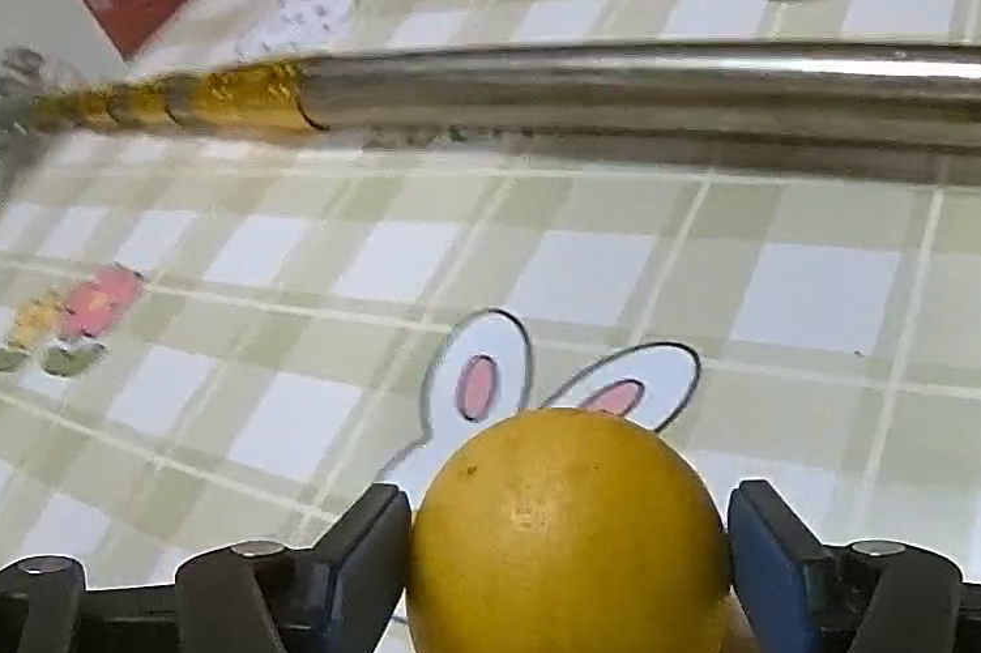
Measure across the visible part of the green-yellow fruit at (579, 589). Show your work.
Actual span ≈ 4.4 cm
Opposite edges: (409, 589), (726, 589)
Span in pixels = 726 - 409 = 317 px
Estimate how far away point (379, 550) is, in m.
0.12
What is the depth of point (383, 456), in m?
0.24
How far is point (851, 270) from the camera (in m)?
0.23
